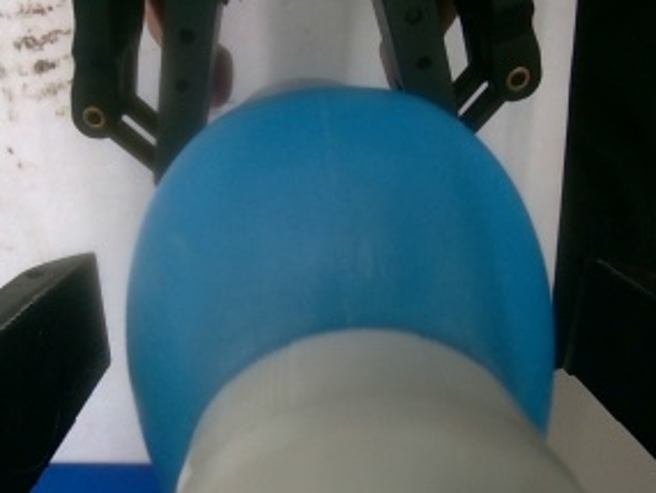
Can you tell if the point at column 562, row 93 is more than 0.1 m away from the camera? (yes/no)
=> yes
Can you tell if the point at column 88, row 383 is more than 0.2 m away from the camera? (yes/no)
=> no
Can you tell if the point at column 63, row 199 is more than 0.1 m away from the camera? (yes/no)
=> yes
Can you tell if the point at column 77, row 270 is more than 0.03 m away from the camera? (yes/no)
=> yes
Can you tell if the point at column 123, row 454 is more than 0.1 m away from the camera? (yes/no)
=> yes
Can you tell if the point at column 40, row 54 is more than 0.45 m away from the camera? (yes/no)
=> no
